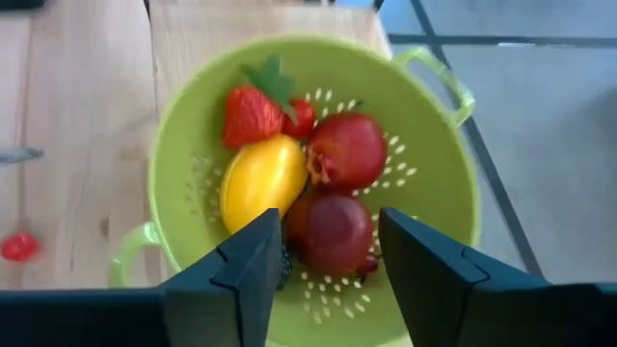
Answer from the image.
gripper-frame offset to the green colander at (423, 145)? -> It's 5.6 cm to the right, 0.7 cm up and 7.8 cm forward.
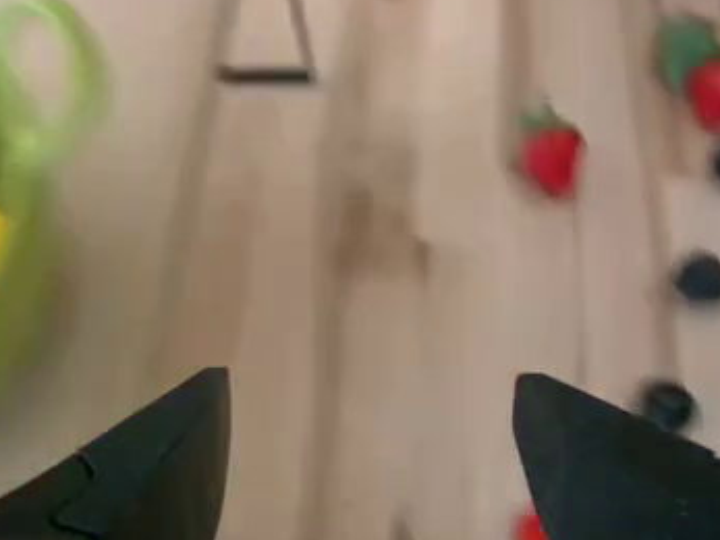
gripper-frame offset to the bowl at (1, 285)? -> It's 7.7 cm to the left, 0.6 cm up and 3.7 cm forward.
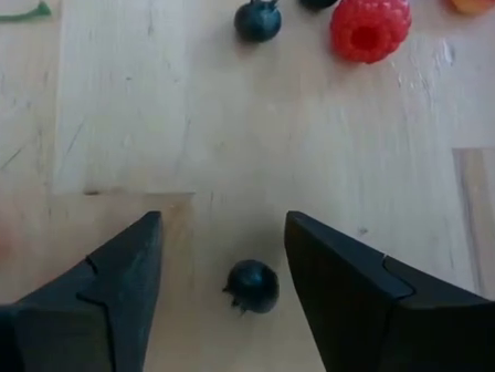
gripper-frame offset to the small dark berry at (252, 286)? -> It's 0.5 cm to the right, 1.1 cm down and 1.1 cm back.
